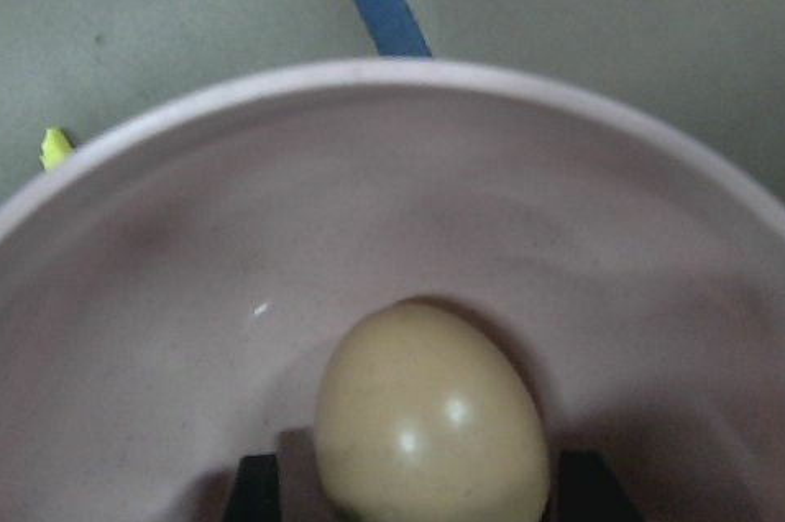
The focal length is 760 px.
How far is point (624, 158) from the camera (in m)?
0.113
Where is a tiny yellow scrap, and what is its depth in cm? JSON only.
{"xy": [55, 146], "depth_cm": 16.4}
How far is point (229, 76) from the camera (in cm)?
16.6
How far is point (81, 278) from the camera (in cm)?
12.7
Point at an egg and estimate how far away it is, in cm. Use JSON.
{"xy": [427, 427], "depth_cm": 14.0}
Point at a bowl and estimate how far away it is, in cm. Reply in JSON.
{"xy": [132, 332], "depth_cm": 14.8}
